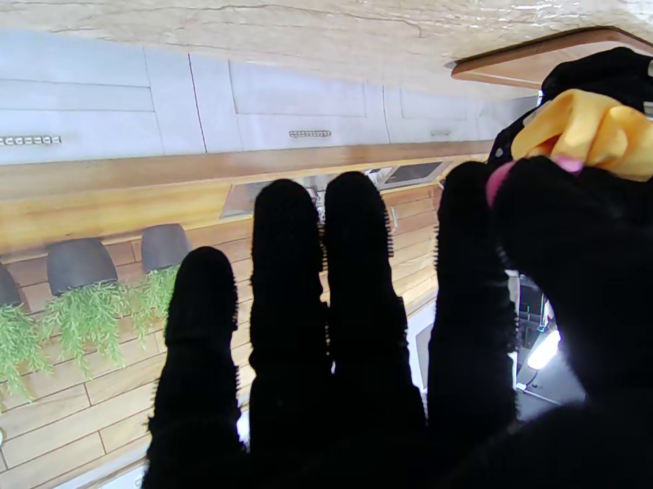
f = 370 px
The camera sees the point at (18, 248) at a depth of 384 millimetres.
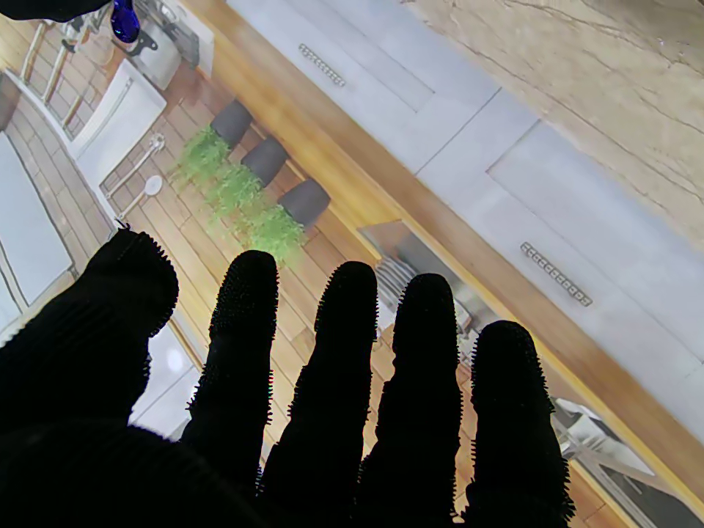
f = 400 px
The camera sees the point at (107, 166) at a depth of 576 millimetres.
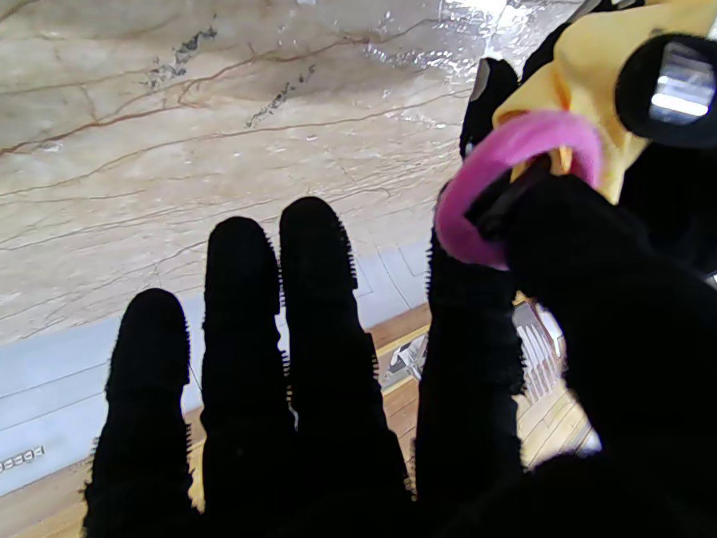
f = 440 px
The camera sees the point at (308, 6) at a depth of 152 millimetres.
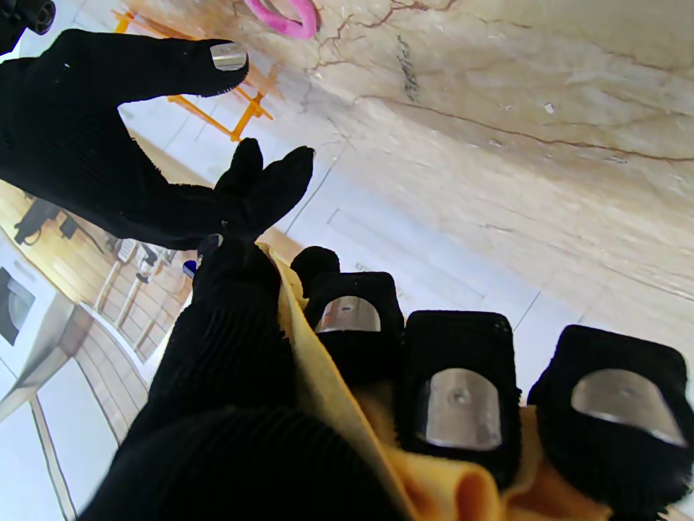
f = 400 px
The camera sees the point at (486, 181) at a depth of 226 millimetres.
